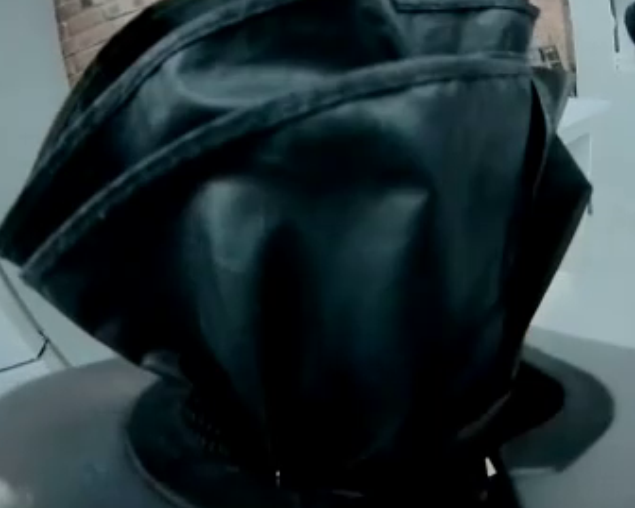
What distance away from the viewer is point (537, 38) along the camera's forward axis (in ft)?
2.990

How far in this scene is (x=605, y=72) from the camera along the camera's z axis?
82.1 cm

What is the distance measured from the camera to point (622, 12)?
0.782 m

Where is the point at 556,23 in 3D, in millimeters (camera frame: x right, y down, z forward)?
(1303, -1239, 882)

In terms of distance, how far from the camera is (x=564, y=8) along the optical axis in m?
0.843

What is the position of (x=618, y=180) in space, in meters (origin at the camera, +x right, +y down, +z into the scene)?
(1.694, -0.321, 1.032)

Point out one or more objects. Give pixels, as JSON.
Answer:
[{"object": "umbrella", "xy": [326, 214]}]

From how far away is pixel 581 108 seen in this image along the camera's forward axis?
1.660 ft

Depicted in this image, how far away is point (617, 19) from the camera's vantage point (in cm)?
85.6

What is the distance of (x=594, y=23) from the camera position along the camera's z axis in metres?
0.723

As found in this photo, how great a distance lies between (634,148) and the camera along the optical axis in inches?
34.17
